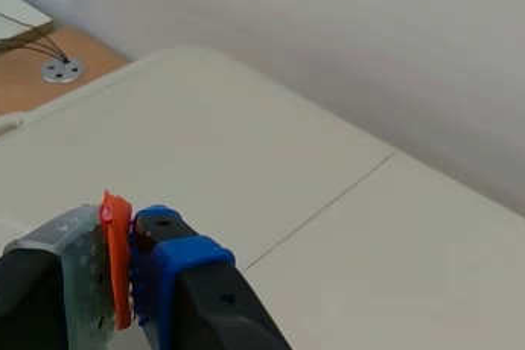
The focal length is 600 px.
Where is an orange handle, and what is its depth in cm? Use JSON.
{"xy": [117, 254], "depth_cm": 12.2}
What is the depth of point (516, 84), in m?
0.561
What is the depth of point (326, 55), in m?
0.712
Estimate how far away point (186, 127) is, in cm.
55.3
